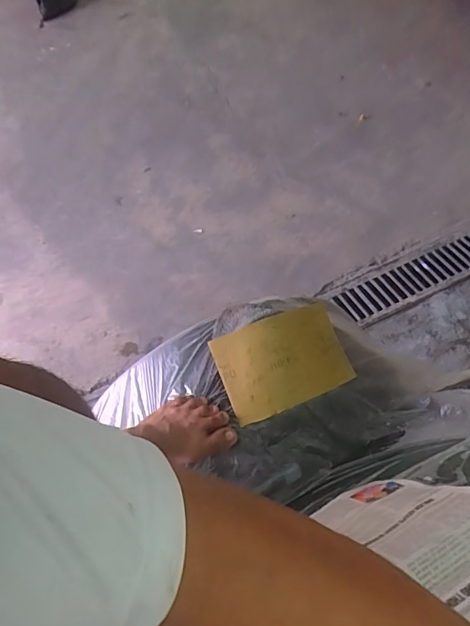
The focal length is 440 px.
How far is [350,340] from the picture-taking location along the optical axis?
0.809 m

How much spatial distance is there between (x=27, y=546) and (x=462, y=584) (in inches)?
11.68

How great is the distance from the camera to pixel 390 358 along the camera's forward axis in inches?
32.31

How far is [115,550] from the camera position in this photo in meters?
0.162

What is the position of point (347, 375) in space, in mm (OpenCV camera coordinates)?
(184, 102, 724)

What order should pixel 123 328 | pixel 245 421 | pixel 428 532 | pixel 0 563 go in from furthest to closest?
1. pixel 123 328
2. pixel 245 421
3. pixel 428 532
4. pixel 0 563

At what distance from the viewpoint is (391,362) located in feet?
2.669

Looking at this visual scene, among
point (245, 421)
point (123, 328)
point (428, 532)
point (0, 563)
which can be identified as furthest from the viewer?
point (123, 328)

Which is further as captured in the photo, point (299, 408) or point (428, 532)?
point (299, 408)

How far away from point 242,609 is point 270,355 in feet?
1.670

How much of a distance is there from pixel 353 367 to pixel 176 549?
0.606 m

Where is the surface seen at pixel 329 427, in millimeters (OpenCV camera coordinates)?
(147, 180, 689)

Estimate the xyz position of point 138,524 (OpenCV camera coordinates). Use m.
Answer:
(-0.037, 0.081, 0.169)

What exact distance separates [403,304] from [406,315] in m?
0.063

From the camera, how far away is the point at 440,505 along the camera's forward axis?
0.392m

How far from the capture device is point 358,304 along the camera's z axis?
90.22 inches

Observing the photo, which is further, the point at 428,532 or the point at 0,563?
the point at 428,532

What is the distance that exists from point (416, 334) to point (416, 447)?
1.656m

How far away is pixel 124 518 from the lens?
16.7 cm

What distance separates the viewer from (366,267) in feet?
7.781

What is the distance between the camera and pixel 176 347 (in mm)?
756

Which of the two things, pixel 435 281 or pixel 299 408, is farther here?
pixel 435 281

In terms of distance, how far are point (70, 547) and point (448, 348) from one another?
2215mm
